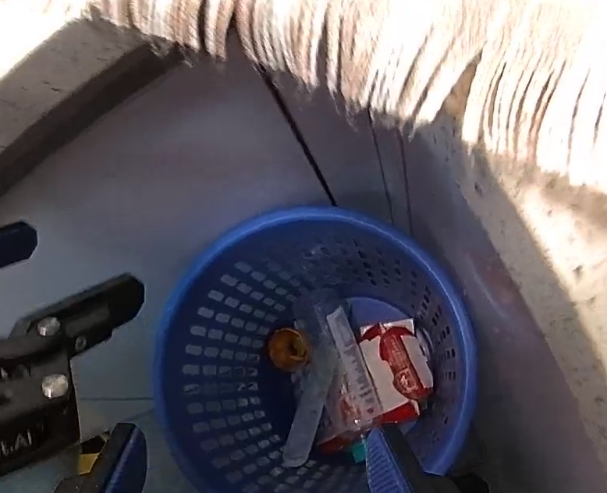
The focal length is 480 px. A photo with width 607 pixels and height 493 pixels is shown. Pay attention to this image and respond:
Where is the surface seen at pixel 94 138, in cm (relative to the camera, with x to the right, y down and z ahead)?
(-10.6, -5.8, 22.8)

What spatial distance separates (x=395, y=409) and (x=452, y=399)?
0.496 ft

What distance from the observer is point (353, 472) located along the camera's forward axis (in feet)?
1.490

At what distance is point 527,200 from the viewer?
0.089 meters

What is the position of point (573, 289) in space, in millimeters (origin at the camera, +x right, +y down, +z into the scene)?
(53, 7, 83)

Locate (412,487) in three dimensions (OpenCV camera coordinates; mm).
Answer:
(22, 46, 84)

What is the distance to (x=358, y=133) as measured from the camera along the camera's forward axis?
34.8cm

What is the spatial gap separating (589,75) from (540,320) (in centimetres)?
5.9

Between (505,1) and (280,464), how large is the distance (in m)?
0.458

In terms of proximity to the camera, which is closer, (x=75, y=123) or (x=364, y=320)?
(x=75, y=123)

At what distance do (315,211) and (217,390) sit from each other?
20.3cm

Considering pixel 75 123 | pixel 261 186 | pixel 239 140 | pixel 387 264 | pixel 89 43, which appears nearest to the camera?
pixel 89 43

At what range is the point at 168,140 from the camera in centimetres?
26.0

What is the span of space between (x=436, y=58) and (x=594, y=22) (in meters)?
0.034

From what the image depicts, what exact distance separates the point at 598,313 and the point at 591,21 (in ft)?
0.187

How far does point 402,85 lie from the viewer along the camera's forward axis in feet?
0.306

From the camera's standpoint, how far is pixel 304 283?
500 mm

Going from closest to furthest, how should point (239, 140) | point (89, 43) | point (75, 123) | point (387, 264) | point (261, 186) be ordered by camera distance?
point (89, 43) < point (75, 123) < point (239, 140) < point (261, 186) < point (387, 264)

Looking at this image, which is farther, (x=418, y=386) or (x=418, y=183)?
(x=418, y=386)

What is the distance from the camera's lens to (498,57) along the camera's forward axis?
0.083m

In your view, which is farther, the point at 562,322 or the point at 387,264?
the point at 387,264

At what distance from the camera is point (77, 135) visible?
219 mm

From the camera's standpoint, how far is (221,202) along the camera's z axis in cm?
34.4
